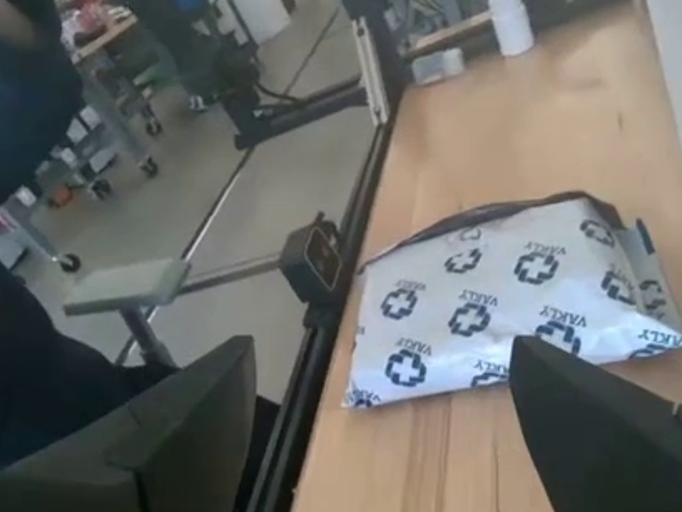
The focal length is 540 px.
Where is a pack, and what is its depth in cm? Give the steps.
Location: (510, 300)
Endpoints: (358, 319), (657, 264)
Size in pixels = √((657 - 358)² + (319 - 264)²) = 304 px
Physical size ≈ 18.5 cm
Distance = focal length · physical size / size in pixels = 540 · 18.5 / 304 = 32.9 cm
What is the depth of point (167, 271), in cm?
68.2
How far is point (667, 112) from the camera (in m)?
0.43
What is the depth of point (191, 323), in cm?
219.7
